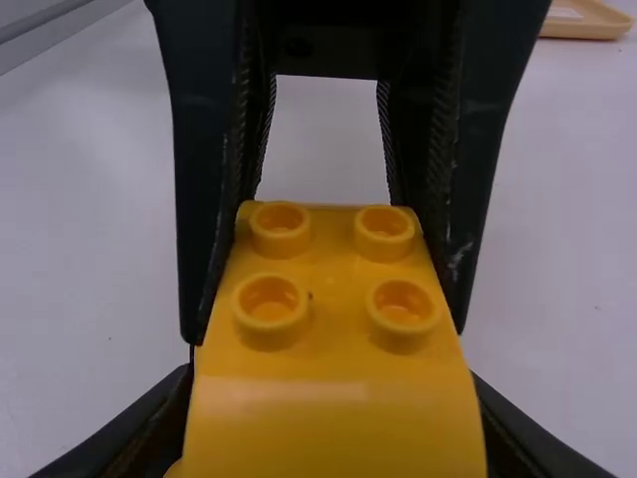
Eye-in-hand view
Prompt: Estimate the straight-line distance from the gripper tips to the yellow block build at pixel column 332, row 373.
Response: The gap is 0.05 meters.

